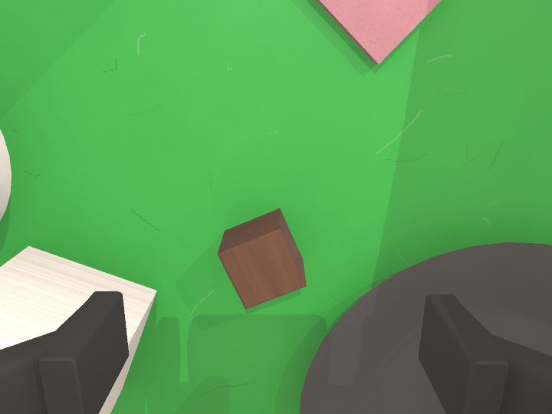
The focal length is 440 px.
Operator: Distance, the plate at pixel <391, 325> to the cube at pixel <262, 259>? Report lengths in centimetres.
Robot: Around 7.2 cm.
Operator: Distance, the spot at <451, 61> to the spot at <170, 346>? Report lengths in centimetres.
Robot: Around 18.0 cm.
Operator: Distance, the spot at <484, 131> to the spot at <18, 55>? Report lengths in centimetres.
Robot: Around 19.1 cm.
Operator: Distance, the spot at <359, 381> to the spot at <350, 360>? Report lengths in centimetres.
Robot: Around 1.5 cm.
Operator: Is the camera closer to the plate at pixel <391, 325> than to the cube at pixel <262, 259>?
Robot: No.
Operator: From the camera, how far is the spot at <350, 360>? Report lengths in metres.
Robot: Around 0.202 m.
